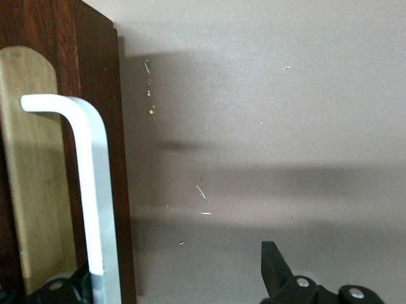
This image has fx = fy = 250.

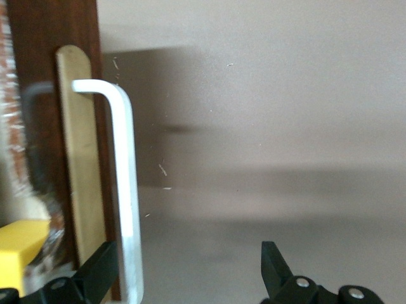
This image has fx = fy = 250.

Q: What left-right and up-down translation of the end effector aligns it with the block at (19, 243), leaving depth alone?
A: left 10.8 centimetres; up 0.6 centimetres
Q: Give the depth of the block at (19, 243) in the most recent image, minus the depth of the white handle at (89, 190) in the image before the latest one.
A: 4.1 centimetres
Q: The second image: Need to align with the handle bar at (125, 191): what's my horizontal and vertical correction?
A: left 3.9 centimetres; up 4.0 centimetres
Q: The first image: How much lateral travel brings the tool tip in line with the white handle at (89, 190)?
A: left 4.4 centimetres
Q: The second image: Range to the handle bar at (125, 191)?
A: 15.4 centimetres
